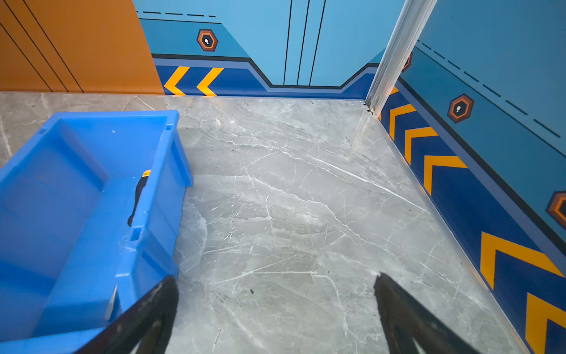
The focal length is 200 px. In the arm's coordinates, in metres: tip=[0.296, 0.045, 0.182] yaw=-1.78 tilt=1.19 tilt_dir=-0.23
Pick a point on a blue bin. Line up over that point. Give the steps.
Blue bin: at (81, 263)
Where the gripper would land: (267, 326)
Offset right in the image ~ -0.232 m
Offset up in the image ~ 0.059 m
Image right, in the arm's axes = (cos(yaw), sin(yaw)) = (cos(-1.78), sin(-1.78)) = (-0.208, -0.978)
Image up, in the arm's axes = (-sin(yaw), cos(yaw)) = (0.978, -0.208)
Move = offset right * image right + offset up * image up = -0.232 * (-0.208, -0.978) + 0.059 * (0.978, -0.208) = (0.106, 0.215) m
New position = tip + move = (0.296, 0.045) + (0.106, 0.215) = (0.402, 0.260) m
Distance to move = sqrt(0.106**2 + 0.215**2) = 0.240 m
Lined up before moving (within 0.02 m)? 0.240 >= 0.02, so no
